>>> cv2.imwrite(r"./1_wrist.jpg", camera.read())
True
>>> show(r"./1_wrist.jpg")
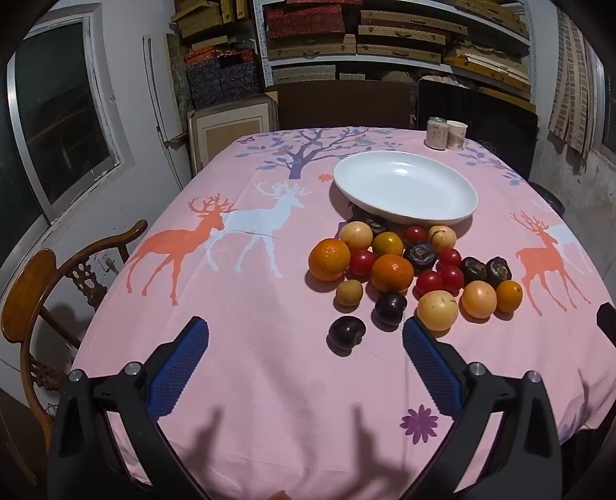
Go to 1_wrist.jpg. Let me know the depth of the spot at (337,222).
34.4 centimetres
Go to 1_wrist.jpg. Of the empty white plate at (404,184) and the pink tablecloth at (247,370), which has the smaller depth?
the pink tablecloth
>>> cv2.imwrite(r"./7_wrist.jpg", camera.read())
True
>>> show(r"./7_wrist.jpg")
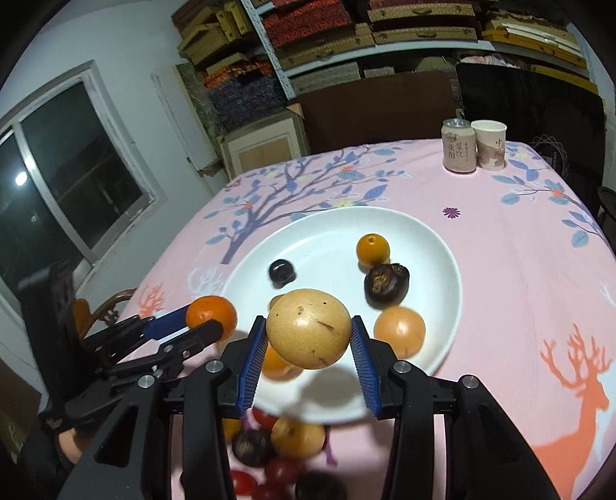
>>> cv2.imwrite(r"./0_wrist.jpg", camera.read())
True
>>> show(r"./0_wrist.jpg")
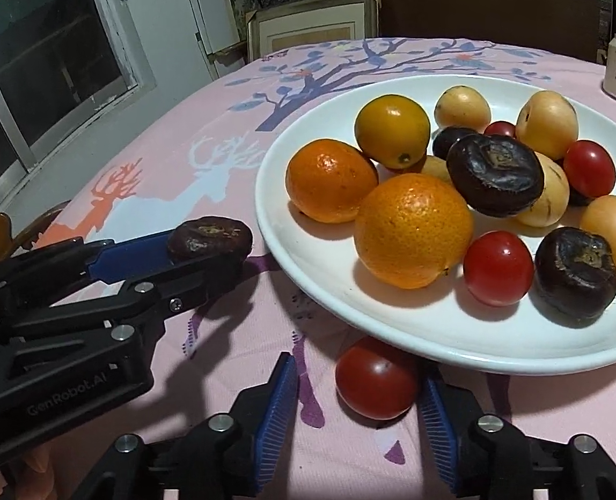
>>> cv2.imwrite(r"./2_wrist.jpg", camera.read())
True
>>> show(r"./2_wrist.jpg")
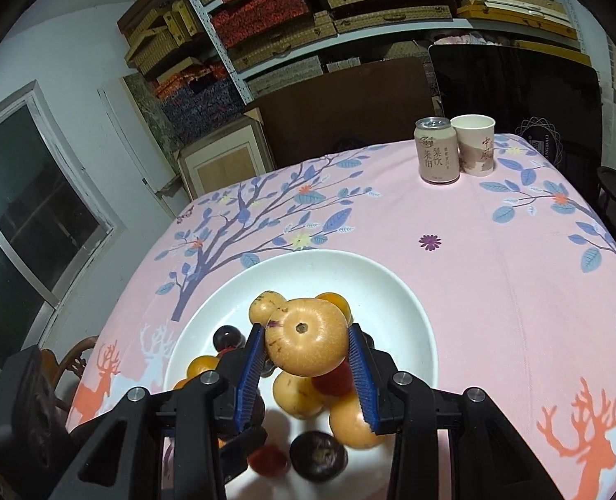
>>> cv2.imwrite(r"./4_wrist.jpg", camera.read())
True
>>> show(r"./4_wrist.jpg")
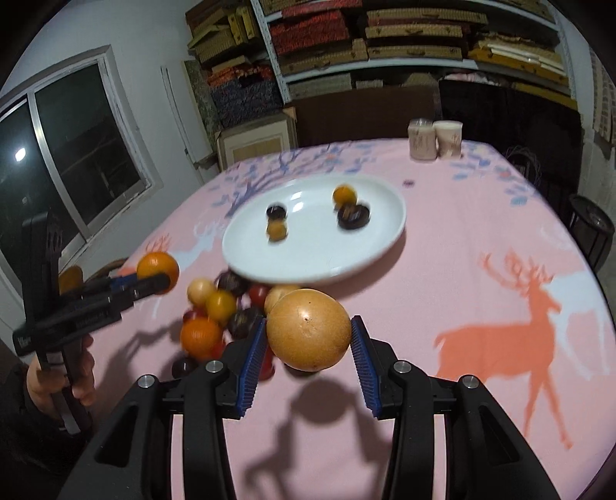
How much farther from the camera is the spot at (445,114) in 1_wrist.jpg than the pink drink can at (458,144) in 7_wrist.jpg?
73.9 centimetres
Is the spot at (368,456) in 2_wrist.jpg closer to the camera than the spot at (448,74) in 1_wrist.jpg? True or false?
true
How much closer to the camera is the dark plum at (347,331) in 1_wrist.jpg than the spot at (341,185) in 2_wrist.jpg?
22.9 centimetres
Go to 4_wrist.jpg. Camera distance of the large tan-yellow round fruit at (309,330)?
10.4 centimetres
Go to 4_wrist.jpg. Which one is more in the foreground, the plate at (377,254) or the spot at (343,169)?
the plate at (377,254)
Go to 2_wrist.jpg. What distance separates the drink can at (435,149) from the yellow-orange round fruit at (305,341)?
31.9 centimetres
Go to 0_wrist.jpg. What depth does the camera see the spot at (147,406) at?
13.9 centimetres
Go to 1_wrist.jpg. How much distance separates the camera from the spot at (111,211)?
94.4 centimetres
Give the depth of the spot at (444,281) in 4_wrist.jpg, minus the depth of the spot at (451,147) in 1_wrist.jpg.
-33.4 centimetres
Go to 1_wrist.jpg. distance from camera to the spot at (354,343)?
19.4 centimetres
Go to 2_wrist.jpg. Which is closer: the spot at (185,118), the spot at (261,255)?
the spot at (261,255)
